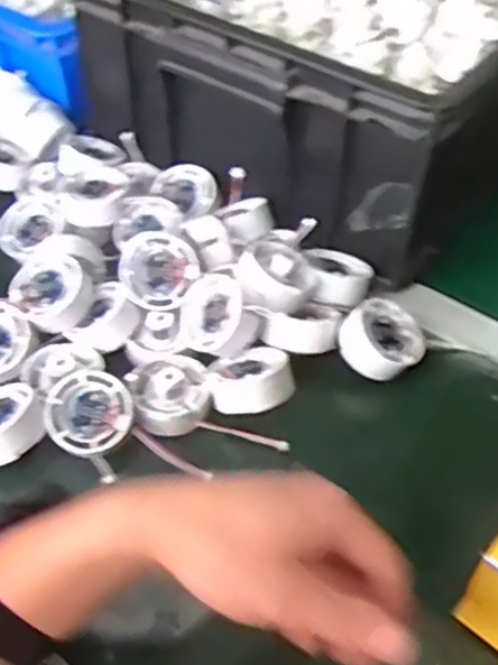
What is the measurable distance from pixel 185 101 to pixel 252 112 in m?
0.06

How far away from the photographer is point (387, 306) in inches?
21.89

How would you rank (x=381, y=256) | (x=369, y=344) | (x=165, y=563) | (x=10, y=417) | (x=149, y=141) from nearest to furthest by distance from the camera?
(x=165, y=563) < (x=10, y=417) < (x=369, y=344) < (x=381, y=256) < (x=149, y=141)

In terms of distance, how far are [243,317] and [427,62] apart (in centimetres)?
25.9

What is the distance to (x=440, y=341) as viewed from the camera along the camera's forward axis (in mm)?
555

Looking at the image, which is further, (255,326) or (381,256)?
(381,256)

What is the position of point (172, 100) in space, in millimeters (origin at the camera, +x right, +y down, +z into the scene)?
(-65, -194, 636)

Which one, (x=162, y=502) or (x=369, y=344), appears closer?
(x=162, y=502)

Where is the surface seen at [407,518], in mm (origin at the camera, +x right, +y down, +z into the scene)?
(121, 142, 569)

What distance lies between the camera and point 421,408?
0.56 metres

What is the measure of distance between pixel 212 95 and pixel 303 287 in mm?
200

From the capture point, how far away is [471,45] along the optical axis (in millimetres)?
601

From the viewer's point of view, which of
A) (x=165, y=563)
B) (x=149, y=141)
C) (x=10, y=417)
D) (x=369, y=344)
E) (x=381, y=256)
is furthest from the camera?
(x=149, y=141)

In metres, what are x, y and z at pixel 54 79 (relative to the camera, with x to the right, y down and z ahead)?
(-0.185, -0.240, 0.716)

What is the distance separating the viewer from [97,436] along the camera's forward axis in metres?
0.49

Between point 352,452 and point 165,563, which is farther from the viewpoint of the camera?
point 352,452

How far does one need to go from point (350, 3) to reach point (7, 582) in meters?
0.55

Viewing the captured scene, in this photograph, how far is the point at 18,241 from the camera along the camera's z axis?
0.64 meters

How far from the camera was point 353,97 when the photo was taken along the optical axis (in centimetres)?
50.7

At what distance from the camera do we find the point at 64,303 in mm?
543

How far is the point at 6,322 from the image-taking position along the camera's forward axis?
544 millimetres

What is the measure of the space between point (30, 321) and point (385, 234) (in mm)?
272

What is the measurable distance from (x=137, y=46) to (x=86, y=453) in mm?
329
